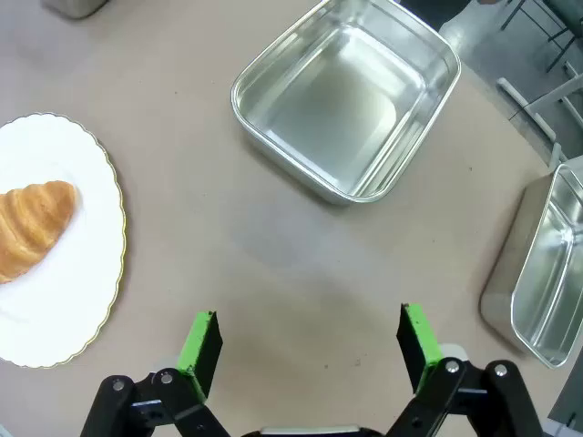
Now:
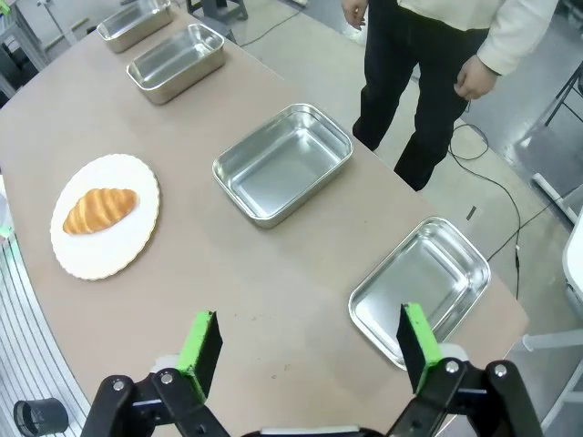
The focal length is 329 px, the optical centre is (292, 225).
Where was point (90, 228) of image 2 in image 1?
[5, 275]
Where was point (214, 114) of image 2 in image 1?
[185, 14]
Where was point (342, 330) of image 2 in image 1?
[473, 335]
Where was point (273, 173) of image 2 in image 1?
[324, 101]
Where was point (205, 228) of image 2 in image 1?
[226, 225]
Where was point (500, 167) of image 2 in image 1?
[465, 71]
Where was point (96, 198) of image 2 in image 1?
[1, 219]
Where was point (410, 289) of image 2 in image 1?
[532, 257]
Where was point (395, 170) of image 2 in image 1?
hidden
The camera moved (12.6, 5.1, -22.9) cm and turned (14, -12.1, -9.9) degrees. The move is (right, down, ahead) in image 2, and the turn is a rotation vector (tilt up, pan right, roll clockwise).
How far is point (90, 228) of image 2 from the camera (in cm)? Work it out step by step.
Same point in image 1: (5, 275)
Lens distortion: too large to triangulate
Estimated depth ≈ 45.1 cm
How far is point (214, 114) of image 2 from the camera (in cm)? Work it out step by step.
Same point in image 1: (185, 14)
Lens distortion: too large to triangulate
Estimated depth ≈ 55.2 cm
